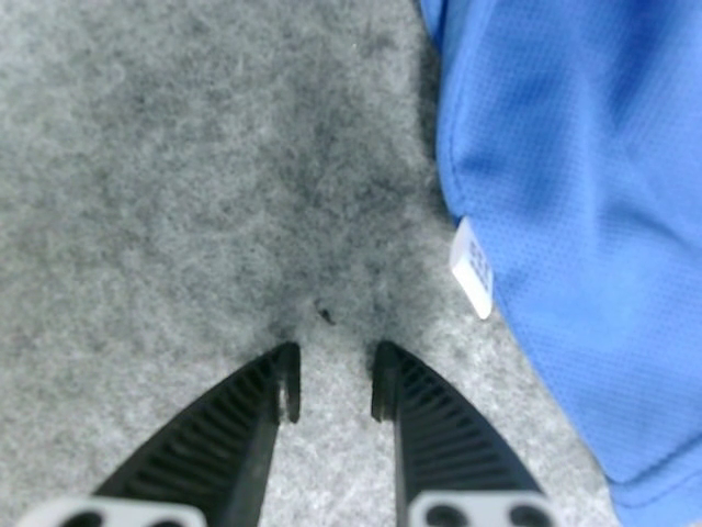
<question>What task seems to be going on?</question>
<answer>Probably picking up or handling fabric</answer>
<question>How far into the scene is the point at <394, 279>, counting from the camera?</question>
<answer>11.8 cm.</answer>
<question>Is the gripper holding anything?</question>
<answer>No, its jaws are open and empty.</answer>
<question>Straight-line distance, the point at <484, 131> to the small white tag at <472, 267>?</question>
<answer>3.2 cm.</answer>
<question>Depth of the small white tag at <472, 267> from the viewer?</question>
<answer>10.6 cm.</answer>
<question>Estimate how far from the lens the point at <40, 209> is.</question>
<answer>11.3 cm.</answer>
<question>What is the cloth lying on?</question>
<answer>A speckled grey surface</answer>
